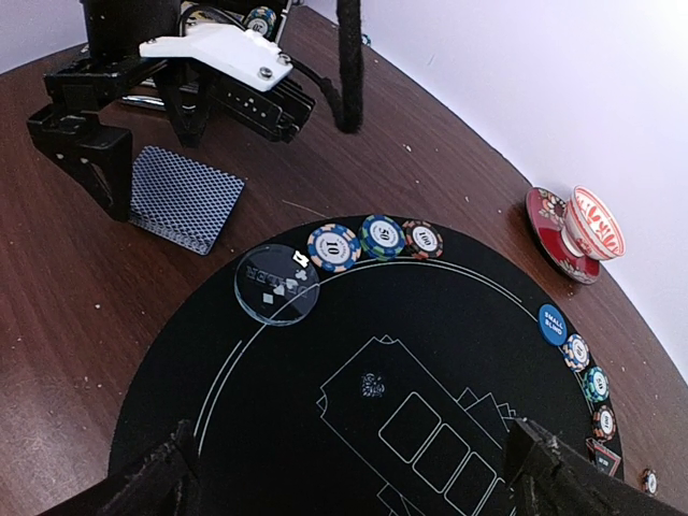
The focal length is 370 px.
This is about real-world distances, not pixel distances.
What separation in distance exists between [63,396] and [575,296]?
52.8 cm

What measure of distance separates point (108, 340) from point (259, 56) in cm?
19.0

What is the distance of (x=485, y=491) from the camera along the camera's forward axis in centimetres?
22.7

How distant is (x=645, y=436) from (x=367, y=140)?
532 mm

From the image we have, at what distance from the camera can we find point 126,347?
0.192 metres

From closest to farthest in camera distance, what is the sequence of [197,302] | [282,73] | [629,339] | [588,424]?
[282,73]
[197,302]
[588,424]
[629,339]

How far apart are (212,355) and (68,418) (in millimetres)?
103

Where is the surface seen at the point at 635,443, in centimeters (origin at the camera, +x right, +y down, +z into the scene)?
(36.3, 23.9, 31.9)

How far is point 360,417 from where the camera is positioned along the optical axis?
8.96 inches

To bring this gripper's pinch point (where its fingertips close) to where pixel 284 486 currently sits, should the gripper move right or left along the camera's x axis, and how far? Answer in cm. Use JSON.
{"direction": "left", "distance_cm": 4.1}

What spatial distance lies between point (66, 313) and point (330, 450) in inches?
7.59

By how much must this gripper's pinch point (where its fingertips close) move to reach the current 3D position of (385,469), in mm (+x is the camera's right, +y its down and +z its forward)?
(22, 88, 121)

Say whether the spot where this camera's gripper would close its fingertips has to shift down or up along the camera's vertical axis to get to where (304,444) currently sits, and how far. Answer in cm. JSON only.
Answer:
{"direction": "down", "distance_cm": 6.3}

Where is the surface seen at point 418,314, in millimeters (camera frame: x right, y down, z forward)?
(56, 49, 292)

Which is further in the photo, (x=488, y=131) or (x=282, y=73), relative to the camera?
(x=488, y=131)

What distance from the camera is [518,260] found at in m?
0.392

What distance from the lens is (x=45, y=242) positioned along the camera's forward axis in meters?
0.198

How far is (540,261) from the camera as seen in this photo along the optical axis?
1.352 ft

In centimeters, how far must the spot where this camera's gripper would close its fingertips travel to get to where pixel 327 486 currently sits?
13.6

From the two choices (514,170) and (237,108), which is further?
(514,170)

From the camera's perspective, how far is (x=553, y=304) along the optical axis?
1.220 ft

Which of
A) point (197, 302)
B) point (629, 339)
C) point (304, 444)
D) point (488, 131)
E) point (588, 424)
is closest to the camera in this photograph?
point (304, 444)

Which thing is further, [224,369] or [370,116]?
[370,116]

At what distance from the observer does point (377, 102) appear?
0.454 m

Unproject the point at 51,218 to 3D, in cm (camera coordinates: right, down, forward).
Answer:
(-22.3, -2.7, 20.8)

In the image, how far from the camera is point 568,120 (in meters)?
0.448

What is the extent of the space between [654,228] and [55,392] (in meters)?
0.712
